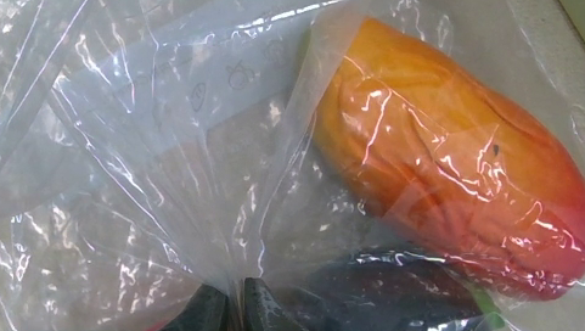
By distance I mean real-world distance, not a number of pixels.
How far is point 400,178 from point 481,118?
29mm

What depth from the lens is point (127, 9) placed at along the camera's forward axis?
6.94 inches

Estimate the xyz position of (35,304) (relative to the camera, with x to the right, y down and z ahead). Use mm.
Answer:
(-94, 51, 185)

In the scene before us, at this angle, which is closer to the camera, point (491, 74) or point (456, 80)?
point (456, 80)

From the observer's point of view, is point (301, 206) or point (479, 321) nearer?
point (479, 321)

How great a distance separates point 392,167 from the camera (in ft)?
0.51

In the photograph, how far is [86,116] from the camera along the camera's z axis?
0.18 meters

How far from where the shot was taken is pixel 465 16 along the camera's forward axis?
7.79 inches

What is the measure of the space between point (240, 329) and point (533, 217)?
0.325 ft

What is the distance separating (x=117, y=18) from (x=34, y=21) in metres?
0.03

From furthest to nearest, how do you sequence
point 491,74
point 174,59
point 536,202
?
1. point 491,74
2. point 174,59
3. point 536,202

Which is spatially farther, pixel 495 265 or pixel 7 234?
pixel 7 234

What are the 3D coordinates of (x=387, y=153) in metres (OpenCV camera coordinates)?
(0.027, -0.003, 0.155)

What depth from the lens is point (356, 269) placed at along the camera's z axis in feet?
0.56

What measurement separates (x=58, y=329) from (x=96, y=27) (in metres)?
0.11

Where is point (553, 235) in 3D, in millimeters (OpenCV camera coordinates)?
(74, 20, 158)

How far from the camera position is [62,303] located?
0.609 ft

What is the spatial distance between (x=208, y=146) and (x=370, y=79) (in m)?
0.06

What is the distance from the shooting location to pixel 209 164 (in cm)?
18.4

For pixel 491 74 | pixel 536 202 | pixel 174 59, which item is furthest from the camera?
pixel 491 74

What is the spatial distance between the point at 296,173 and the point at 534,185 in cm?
7.3

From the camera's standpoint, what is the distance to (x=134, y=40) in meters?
0.18

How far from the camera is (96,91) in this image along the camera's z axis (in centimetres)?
17.7
